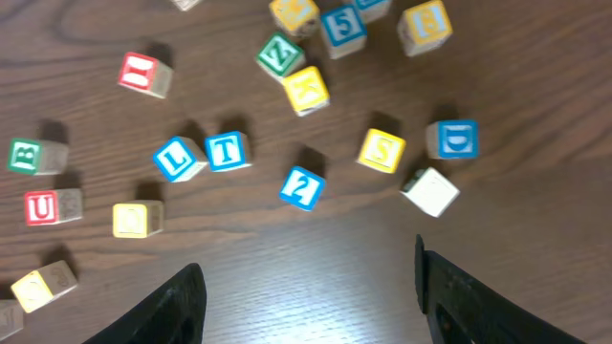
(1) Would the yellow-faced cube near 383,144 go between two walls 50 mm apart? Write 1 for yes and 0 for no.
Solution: 1
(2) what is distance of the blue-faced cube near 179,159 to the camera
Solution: approximately 26.9 cm
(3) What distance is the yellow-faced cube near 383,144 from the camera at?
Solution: approximately 25.7 cm
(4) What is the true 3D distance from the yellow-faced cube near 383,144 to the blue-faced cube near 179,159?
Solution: approximately 17.5 cm
